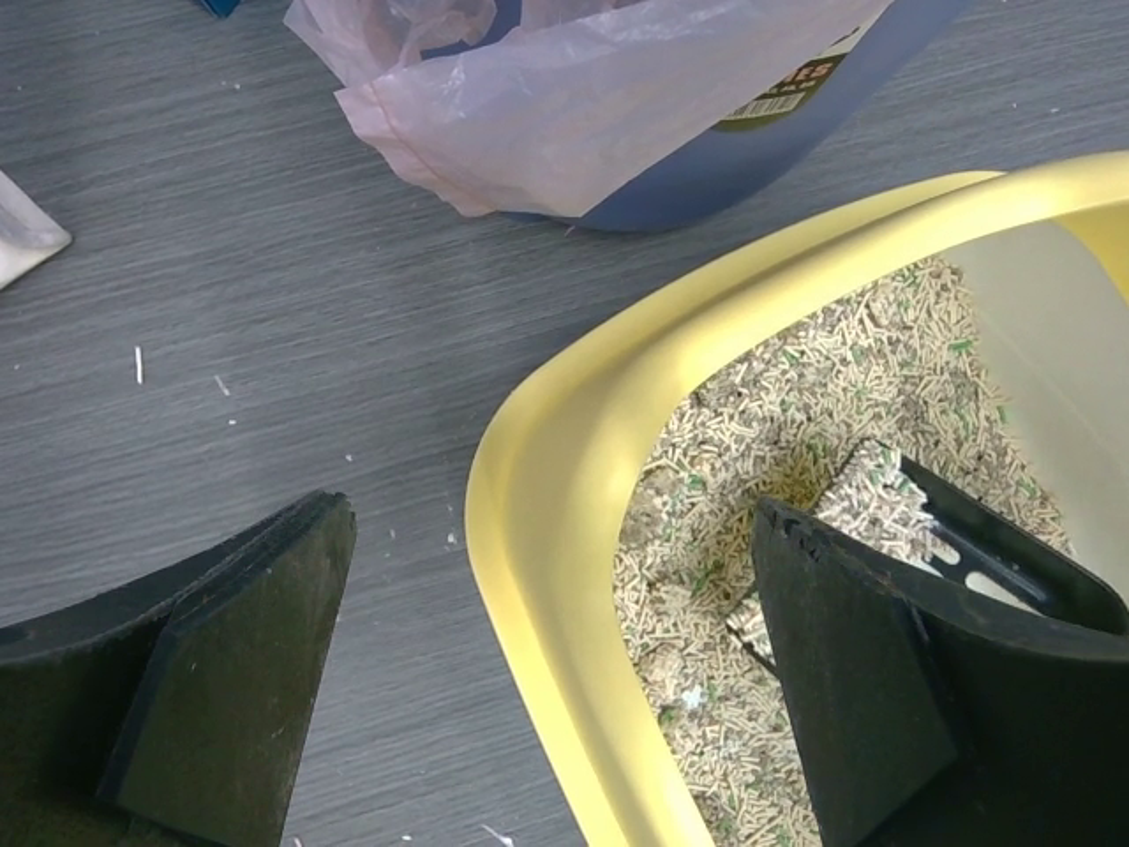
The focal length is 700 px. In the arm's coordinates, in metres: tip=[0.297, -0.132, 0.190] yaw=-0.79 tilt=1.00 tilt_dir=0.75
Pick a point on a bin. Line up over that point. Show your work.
Bin: at (1036, 242)
Going straight down, the gripper lands at: (544, 512)
Error right in the picture ≈ 0.201 m
Error up in the picture ≈ 0.108 m
Picture right, in the arm's axes = (cos(yaw), sin(yaw)) = (cos(-0.79), sin(-0.79)) = (0.704, -0.710)
Picture up, in the arm's axes = (-sin(yaw), cos(yaw)) = (0.710, 0.704)
Move = error right × picture right + error up × picture up = 0.201 × (0.704, -0.710) + 0.108 × (0.710, 0.704) = (0.218, -0.067) m
Goal = tip + move = (0.297, -0.132) + (0.218, -0.067) = (0.515, -0.199) m
Distance to move = √(0.218² + (-0.067)²) = 0.228 m
Lined up before the move (within 0.02 m)? 0.228 ≥ 0.02, so no
